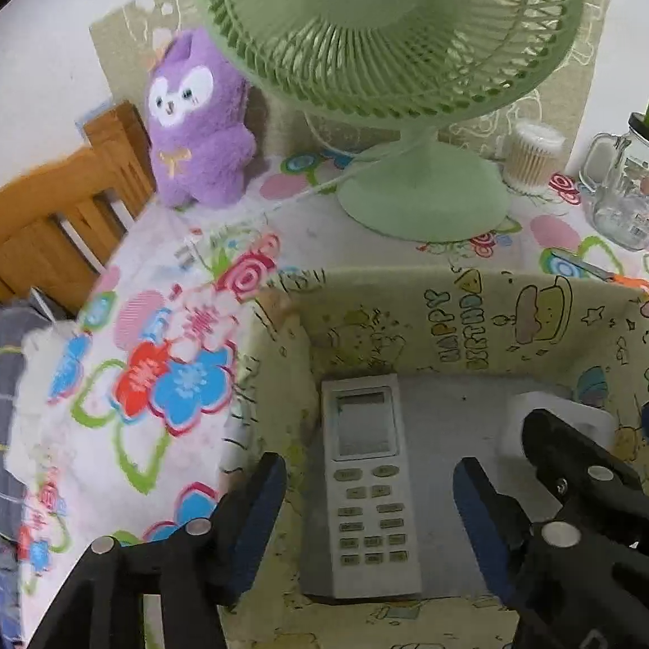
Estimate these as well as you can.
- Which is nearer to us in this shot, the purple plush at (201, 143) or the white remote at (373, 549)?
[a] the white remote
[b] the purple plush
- a
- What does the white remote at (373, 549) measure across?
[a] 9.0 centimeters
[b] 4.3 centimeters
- b
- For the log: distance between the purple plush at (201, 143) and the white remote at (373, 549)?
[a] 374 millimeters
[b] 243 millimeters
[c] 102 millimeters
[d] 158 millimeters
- a
